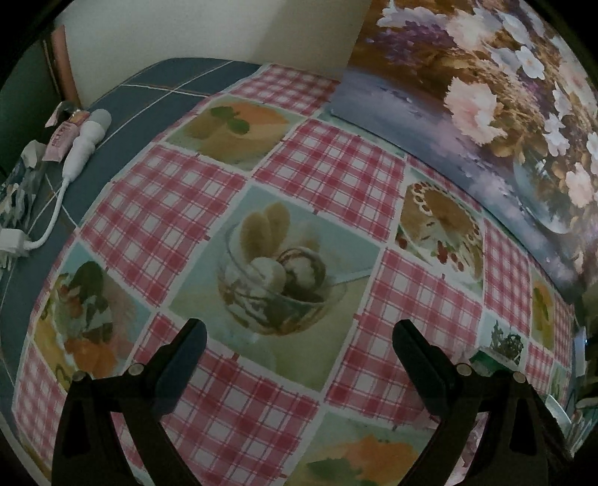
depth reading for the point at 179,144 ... 188 millimeters
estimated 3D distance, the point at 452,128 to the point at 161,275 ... 312 millimeters
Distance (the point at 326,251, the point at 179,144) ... 177 millimeters
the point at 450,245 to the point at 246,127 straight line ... 236 millimeters
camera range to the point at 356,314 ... 147 millimeters
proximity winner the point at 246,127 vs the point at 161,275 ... The point at 161,275
